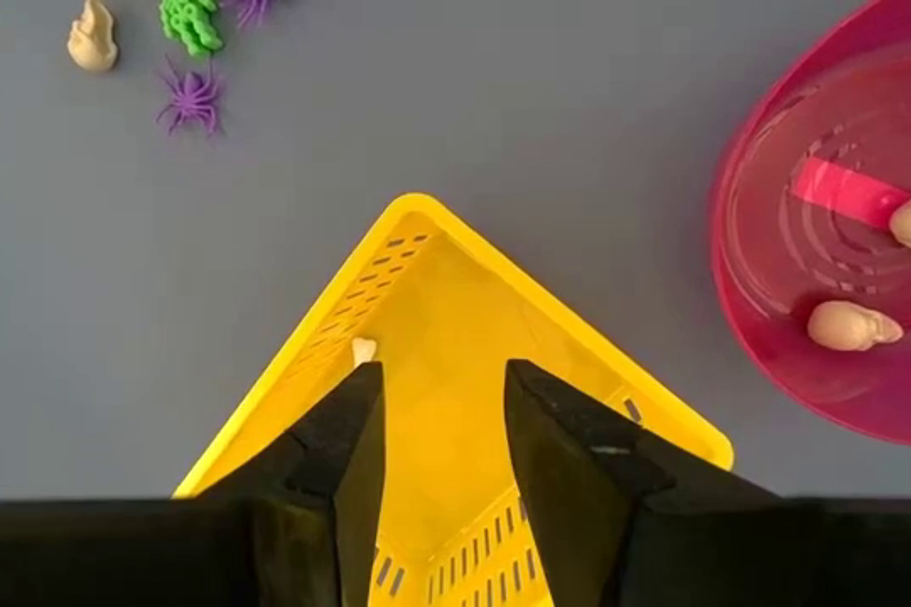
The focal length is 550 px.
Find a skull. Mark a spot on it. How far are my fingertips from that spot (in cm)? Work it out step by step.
Where the fingertips would meet: at (444, 394), depth ≈ 10.9 cm
Skull: at (849, 327), depth ≈ 16.2 cm
Forward = object depth - fingertip depth = 16.2 - 10.9 = 5.3 cm
Right of the fingertips ≈ 12.6 cm
Down from the fingertips ≈ -1.0 cm
Total distance = √(forward² + right² + down²) = √(5.3² + 12.6² + (-1.0)²) = 13.7 cm
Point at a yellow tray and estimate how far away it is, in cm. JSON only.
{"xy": [429, 294], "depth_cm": 20.6}
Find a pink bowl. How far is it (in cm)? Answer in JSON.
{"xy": [825, 161], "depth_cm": 16.4}
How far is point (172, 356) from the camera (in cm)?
24.4
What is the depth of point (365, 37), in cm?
18.9
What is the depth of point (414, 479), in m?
0.227
